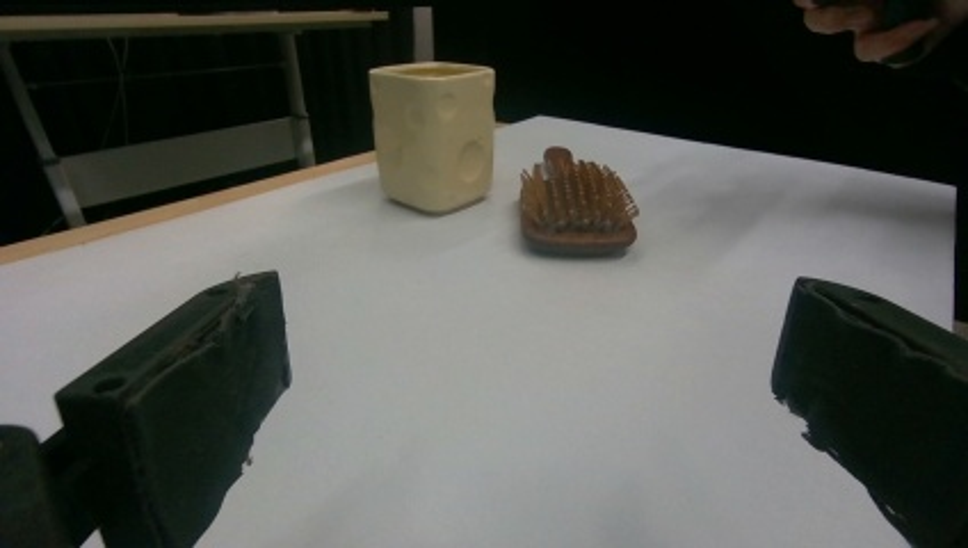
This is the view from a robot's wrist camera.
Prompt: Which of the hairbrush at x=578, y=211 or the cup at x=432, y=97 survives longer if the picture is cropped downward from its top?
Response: the hairbrush

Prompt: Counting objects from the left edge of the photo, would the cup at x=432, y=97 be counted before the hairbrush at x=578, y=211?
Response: yes

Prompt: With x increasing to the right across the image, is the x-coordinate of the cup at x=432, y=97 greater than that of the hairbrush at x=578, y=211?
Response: no

